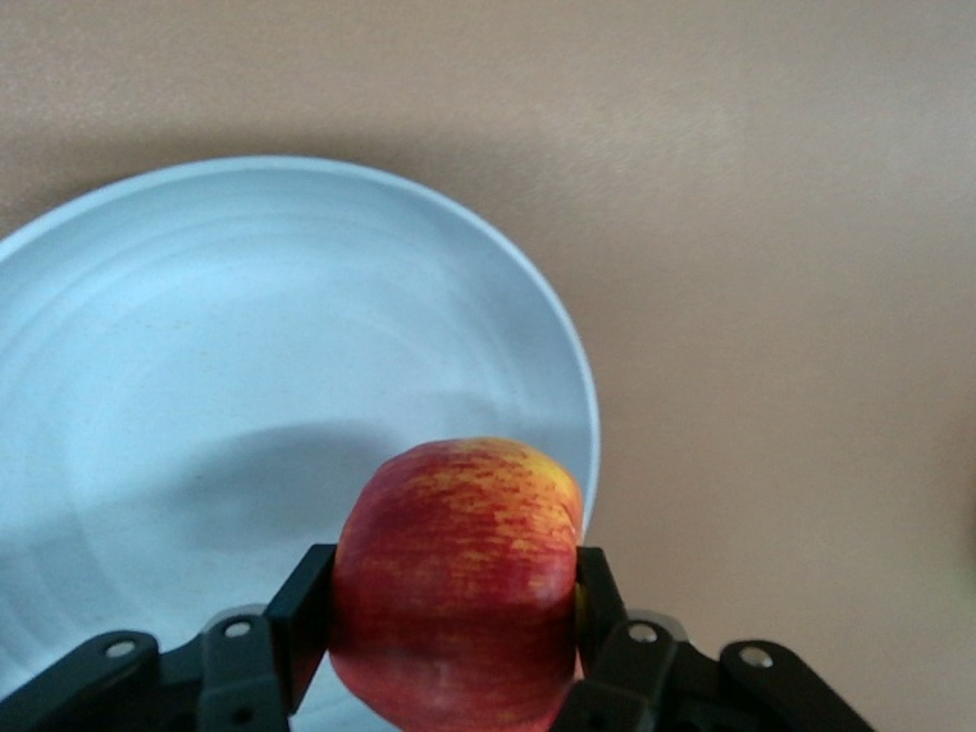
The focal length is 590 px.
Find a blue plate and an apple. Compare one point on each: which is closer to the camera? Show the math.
Blue plate: pixel (183, 351), depth ≈ 16.4 cm
Apple: pixel (458, 580), depth ≈ 12.3 cm
Compare the depths: 12.3 < 16.4
Closer: apple
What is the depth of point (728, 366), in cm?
27.1
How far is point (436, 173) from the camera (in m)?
0.188
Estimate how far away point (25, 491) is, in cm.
15.2
